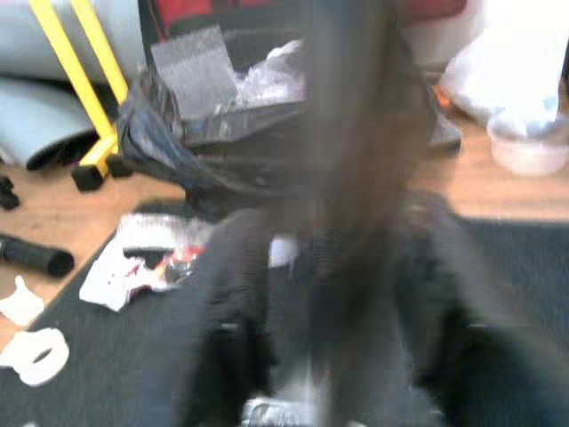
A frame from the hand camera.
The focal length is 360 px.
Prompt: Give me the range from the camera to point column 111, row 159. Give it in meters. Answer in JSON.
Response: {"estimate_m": 0.919}

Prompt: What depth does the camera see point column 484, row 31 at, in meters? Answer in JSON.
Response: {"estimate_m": 0.932}

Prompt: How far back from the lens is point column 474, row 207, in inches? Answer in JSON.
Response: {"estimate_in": 25.6}

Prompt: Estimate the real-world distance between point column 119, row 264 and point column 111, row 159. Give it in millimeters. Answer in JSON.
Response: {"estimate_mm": 410}

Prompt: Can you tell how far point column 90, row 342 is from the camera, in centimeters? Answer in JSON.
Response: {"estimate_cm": 53.4}

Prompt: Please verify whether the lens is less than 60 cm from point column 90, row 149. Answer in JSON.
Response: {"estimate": false}

